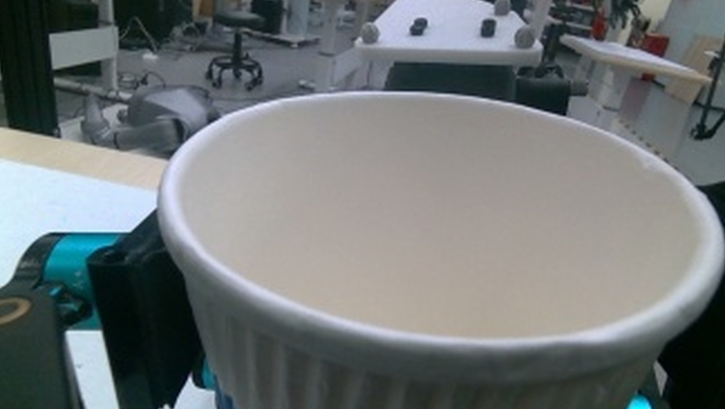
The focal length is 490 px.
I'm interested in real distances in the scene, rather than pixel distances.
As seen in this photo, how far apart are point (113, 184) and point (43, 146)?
156mm

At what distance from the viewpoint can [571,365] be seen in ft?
0.16

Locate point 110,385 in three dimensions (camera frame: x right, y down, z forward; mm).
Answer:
(-149, 107, 292)

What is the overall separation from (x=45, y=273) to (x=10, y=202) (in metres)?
0.46

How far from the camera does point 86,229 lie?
1.404 ft

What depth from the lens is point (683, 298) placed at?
5.4 centimetres

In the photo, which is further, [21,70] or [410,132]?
[21,70]

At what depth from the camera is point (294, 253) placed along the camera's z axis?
0.323ft

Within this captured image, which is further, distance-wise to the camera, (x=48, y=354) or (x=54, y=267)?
(x=54, y=267)

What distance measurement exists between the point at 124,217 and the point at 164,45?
3764 mm

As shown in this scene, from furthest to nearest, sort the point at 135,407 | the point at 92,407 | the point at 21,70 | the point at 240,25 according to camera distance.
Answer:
the point at 240,25, the point at 21,70, the point at 92,407, the point at 135,407

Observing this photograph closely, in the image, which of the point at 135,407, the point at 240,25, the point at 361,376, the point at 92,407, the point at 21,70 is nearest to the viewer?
the point at 361,376

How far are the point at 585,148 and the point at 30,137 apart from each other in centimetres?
69.2

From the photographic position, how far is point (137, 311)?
0.227 feet

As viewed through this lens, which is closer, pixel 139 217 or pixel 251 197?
pixel 251 197

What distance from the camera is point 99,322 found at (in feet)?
0.23

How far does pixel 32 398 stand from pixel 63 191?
0.50 meters

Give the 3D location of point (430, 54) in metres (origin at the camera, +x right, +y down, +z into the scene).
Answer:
(0.019, -0.042, 0.134)

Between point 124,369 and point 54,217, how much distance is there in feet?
1.43

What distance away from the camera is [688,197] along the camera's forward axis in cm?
7.3

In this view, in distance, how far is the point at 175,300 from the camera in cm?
7.6

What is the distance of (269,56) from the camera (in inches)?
156.75

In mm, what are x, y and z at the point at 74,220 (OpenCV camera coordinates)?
(-258, 14, 439)
